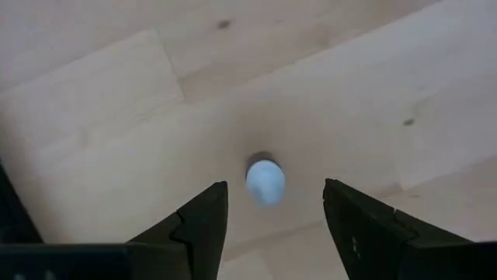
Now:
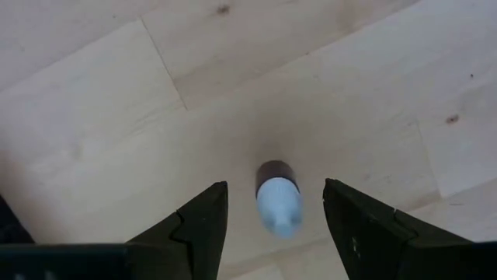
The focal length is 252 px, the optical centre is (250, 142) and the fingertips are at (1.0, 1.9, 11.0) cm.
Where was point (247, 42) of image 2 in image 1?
[243, 51]
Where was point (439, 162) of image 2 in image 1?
[400, 159]
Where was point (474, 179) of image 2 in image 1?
[428, 174]
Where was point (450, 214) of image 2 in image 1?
[410, 204]
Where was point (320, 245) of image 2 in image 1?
[303, 231]
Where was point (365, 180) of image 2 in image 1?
[342, 174]
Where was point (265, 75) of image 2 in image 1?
[256, 80]
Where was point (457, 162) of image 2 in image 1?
[413, 159]
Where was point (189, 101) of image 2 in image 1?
[189, 98]
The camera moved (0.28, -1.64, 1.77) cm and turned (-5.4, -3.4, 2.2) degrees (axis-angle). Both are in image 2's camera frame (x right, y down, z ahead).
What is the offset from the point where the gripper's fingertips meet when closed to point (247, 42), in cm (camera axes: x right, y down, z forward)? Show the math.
Same point in image 1: (243, 51)
Lens distortion: small
Without the rotation = (243, 51) rotated by (5.4, 3.4, -2.2) degrees = (254, 23)
Parallax in y = 23 - 42 = -19 px
Pixels from centre = 23 - 142 = -119 px
Depth = (focal length * move down - pixels from centre * move ahead) / parallax = (252 * (-1.64) - (-119) * 1.77) / (-19) = (-413.28 - (-210.63)) / (-19) = -202.65 / (-19) = 10.7 cm
Right of the camera = (x - centre x) * depth / focal length = (247 - 250) * 10.7 / 252 = -0.1 cm
Down from the camera = (y - centre y) * depth / focal length = (42 - 142) * 10.7 / 252 = -4.2 cm
From the fingertips = (right, down, depth) - fingertips = (-0.1, -4.2, 10.7) - (1.0, 1.9, 11.0) = (-1.1, -6.1, -0.3) cm
Between the fingers? no
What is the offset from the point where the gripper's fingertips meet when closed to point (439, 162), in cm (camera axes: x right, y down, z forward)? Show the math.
Same point in image 1: (400, 159)
Lens distortion: small
Without the rotation = (400, 159) rotated by (5.4, 3.4, -2.2) degrees = (421, 129)
Parallax in y = 129 - 162 = -33 px
Pixels from centre = 129 - 142 = -13 px
Depth = (focal length * move down - pixels from centre * move ahead) / parallax = (252 * (-1.64) - (-13) * 1.77) / (-33) = (-413.28 - (-23.01)) / (-33) = -390.27 / (-33) = 11.8 cm
Right of the camera: about 9.0 cm
Down from the camera: about 1.0 cm
From the fingertips = (right, down, depth) - fingertips = (9.0, 1.0, 11.8) - (1.0, 1.9, 11.0) = (8.0, -0.9, 0.8) cm
Between the fingers? no
